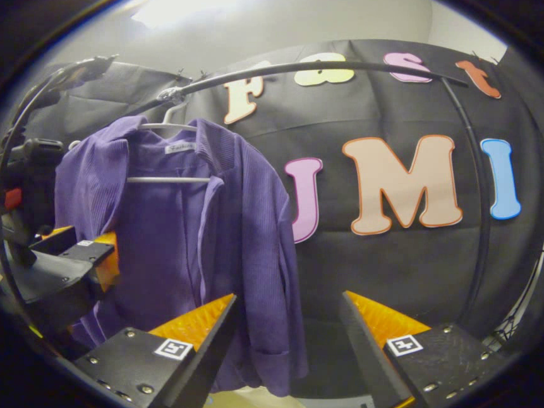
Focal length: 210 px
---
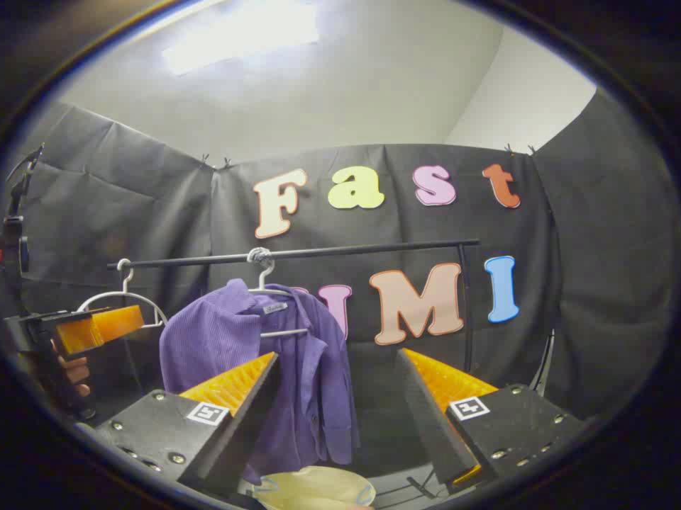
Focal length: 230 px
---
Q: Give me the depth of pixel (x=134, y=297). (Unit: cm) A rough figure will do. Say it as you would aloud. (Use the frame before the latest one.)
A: Twenty centimetres
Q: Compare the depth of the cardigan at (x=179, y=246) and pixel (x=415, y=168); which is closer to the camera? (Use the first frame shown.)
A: The cardigan at (x=179, y=246)
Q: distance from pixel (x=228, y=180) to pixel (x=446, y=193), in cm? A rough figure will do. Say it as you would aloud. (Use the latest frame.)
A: One hundred seven centimetres
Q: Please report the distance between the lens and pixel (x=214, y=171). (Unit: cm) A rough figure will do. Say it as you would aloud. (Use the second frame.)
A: One hundred five centimetres
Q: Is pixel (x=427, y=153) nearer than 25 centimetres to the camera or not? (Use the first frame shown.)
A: No
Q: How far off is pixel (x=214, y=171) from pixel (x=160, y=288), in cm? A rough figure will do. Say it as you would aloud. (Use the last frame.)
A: Seventy-eight centimetres
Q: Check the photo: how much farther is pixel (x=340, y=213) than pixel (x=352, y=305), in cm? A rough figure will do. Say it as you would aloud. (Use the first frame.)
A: Forty-three centimetres
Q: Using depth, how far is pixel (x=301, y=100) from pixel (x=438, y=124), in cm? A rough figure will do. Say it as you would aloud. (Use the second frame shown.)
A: One hundred thirty-seven centimetres
